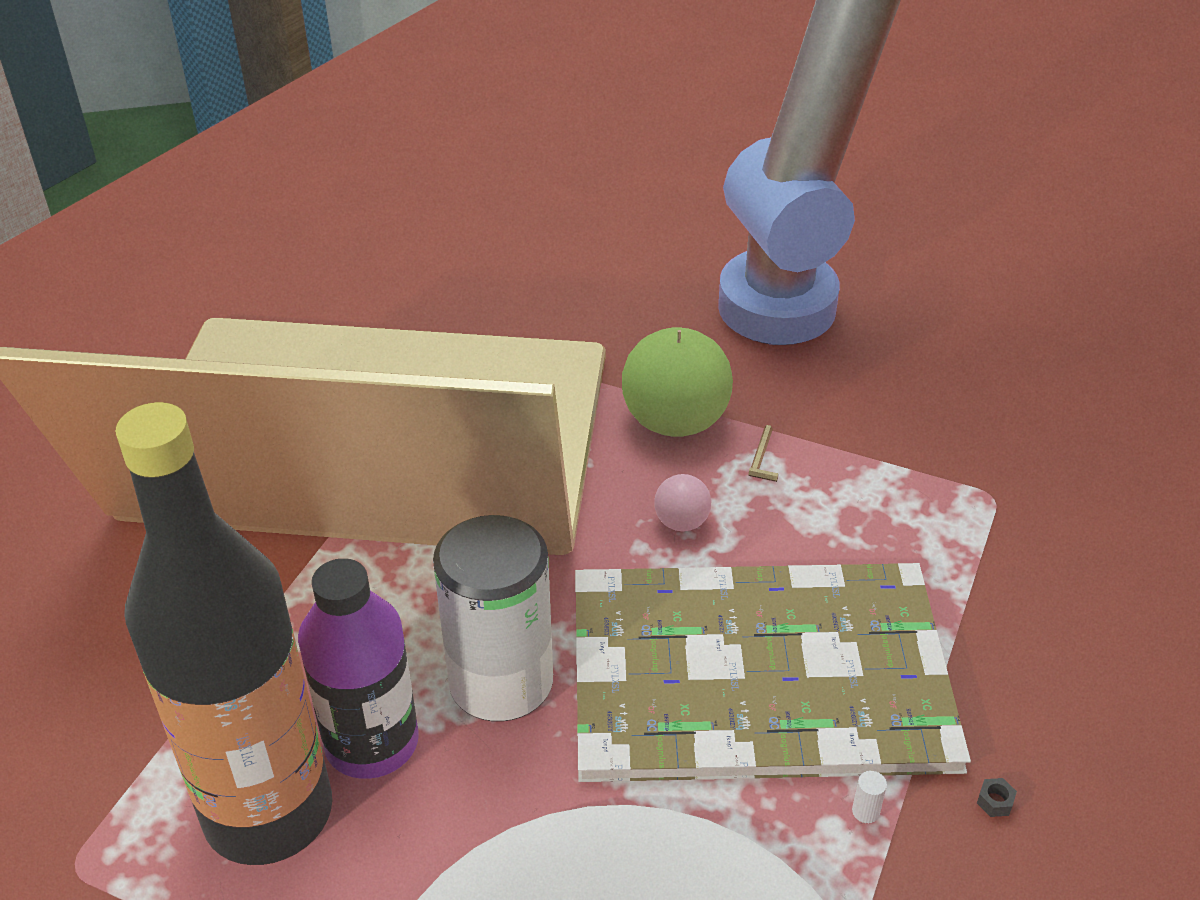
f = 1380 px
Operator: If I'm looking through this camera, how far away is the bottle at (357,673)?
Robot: 29.7 inches.
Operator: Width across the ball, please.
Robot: 1.5 inches.
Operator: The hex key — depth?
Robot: 39.9 inches.
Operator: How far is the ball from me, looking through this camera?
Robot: 37.1 inches.
